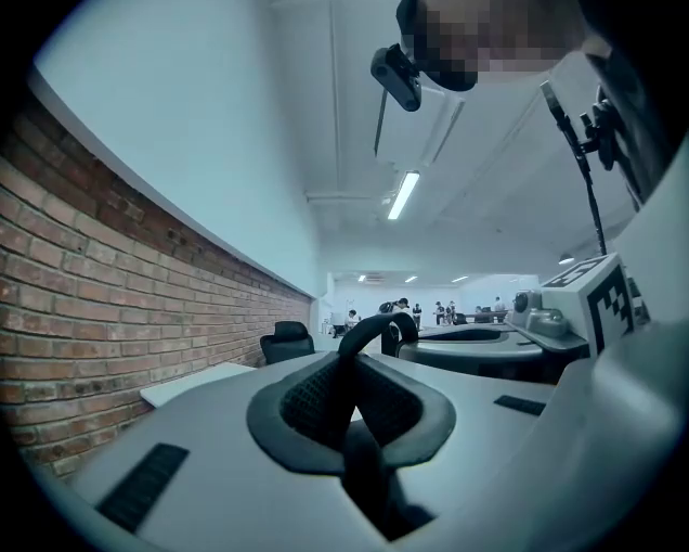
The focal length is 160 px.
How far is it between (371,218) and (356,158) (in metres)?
1.442

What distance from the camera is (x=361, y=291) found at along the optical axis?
4.673 metres

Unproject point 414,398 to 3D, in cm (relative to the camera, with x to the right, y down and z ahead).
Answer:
(2.9, 5.2, 5.7)

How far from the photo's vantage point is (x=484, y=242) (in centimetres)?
354.3

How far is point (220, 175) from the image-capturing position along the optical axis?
0.609 metres

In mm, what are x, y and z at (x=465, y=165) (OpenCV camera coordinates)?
(1765, -1617, 1793)

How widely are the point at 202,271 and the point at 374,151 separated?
2.360 meters

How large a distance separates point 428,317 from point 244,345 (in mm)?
4645

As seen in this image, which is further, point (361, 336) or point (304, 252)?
point (304, 252)

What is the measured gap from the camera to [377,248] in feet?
12.327

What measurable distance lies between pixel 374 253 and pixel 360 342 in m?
3.758

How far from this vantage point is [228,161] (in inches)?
24.96

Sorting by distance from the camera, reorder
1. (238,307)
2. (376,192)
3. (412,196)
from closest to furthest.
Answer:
1. (238,307)
2. (376,192)
3. (412,196)

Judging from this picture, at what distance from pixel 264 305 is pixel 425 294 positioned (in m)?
4.355

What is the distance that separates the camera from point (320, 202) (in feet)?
7.922

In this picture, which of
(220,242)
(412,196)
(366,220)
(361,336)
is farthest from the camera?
(366,220)

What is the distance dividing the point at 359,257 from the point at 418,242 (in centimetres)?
150.1

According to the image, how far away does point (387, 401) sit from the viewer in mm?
72

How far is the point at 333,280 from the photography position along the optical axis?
472.8cm

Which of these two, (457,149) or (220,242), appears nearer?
(220,242)

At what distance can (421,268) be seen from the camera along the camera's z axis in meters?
3.671

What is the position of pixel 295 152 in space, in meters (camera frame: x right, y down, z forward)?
(-0.554, -1.386, 1.538)

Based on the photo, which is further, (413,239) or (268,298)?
(413,239)
